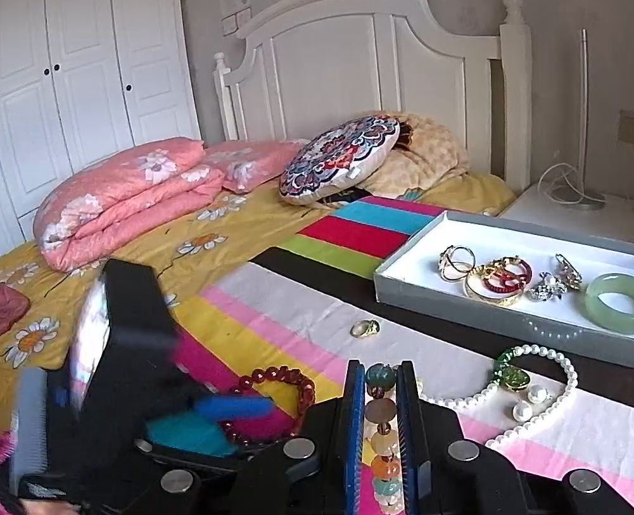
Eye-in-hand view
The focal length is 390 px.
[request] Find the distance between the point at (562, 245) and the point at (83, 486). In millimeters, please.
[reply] Around 475 mm, point to point.
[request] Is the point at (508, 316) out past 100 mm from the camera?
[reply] Yes
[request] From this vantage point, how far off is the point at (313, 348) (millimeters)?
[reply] Roughly 339 mm from the viewpoint.
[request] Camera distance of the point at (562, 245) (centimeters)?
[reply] Roughly 38.1 cm.
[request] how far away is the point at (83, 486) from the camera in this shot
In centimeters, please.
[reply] 13.1 cm, roughly.
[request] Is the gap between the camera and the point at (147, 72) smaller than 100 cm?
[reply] No
